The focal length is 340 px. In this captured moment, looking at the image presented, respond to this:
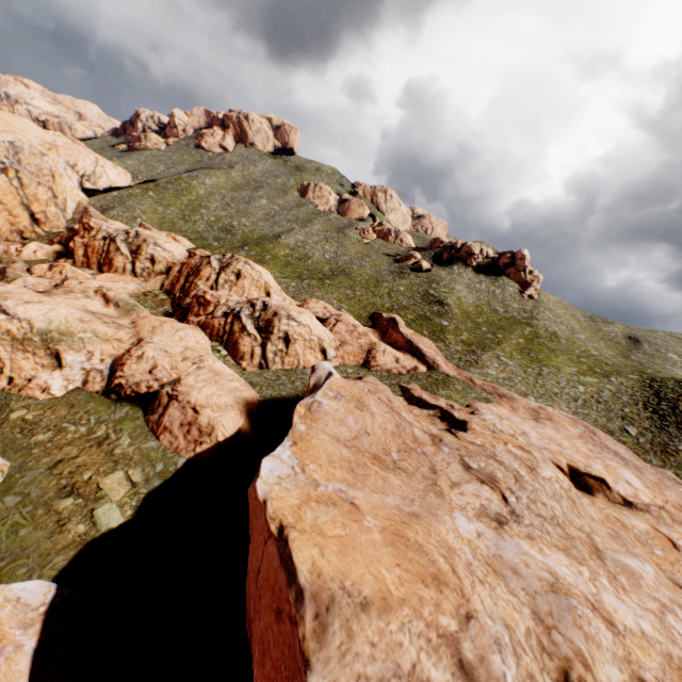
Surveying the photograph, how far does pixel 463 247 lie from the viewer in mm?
78188

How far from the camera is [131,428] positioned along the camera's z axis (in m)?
27.6

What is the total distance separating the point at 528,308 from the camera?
66.0 metres

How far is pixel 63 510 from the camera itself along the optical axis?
20.8m

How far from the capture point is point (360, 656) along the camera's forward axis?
30.6ft

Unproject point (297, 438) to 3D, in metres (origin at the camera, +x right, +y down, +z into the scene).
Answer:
(-2.50, 5.64, 19.73)

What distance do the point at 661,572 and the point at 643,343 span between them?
221 feet

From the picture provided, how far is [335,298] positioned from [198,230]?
40349mm

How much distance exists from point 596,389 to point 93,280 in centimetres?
6838

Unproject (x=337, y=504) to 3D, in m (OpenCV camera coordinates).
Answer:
(-0.17, 7.40, 15.43)

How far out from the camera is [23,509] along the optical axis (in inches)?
808

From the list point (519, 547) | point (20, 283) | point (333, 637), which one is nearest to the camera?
point (333, 637)

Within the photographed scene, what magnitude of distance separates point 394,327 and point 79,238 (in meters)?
52.6

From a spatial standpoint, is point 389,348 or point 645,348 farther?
point 645,348

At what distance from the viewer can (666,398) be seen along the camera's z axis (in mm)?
42062

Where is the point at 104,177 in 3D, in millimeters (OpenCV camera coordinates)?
(-54813, -37985, 79188)

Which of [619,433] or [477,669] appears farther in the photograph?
[619,433]

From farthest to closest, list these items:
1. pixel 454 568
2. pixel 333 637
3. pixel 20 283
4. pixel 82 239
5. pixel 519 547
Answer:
pixel 82 239 → pixel 20 283 → pixel 519 547 → pixel 454 568 → pixel 333 637

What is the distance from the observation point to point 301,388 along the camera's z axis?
36281 millimetres

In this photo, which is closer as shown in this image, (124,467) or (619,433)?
(124,467)

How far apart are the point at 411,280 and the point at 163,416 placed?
55.5 m

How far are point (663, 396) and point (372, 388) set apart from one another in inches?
1593

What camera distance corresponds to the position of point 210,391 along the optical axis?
98.3 feet
